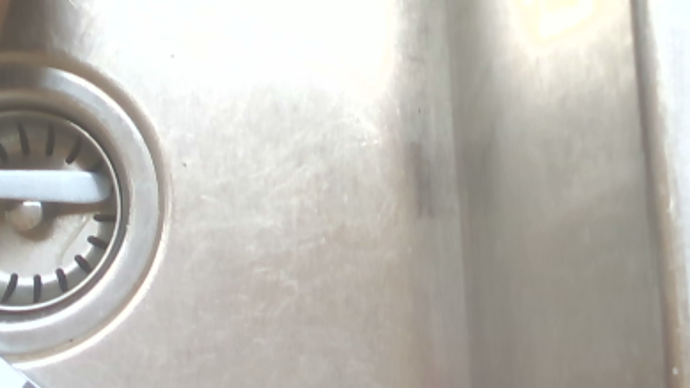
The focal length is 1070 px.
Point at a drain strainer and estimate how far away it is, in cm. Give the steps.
Pixel: (22, 257)
Edge pixels: (19, 110), (19, 310)
Size in pixels = 310 - 110 = 200 px
Physical size ≈ 7.5 cm
Depth = focal length × physical size / size in pixels = 1070 × 7.5 / 200 = 40.1 cm
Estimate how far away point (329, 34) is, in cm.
40.7
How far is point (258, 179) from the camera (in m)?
0.405
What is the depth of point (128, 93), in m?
0.404
